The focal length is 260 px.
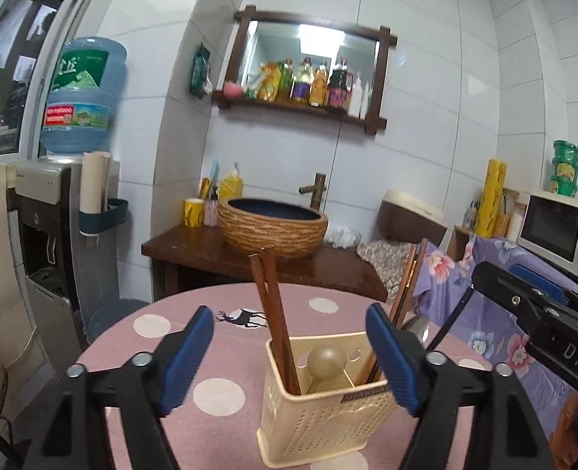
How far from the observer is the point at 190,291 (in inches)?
21.06

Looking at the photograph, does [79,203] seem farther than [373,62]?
No

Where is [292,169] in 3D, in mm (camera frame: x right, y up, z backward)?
(14, 288, -1107)

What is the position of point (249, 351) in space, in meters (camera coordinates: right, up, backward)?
(-0.066, -0.194, -0.395)

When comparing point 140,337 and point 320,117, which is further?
point 320,117

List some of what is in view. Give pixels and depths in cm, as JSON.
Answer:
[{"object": "pink tabletop", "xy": [222, 395], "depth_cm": 29.3}]

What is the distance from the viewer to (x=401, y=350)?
3.07 inches

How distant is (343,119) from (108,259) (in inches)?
42.31

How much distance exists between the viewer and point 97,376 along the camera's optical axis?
61mm

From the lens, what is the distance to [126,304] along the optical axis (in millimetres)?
792

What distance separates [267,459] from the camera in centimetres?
20.2

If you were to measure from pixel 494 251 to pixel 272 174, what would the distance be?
1.01m

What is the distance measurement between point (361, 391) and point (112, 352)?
1.199ft

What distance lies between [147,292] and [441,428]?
100.5 cm

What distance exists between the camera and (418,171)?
1.07 metres

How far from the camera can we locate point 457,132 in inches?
39.51

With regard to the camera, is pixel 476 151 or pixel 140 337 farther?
pixel 476 151

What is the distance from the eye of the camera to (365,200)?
1124mm
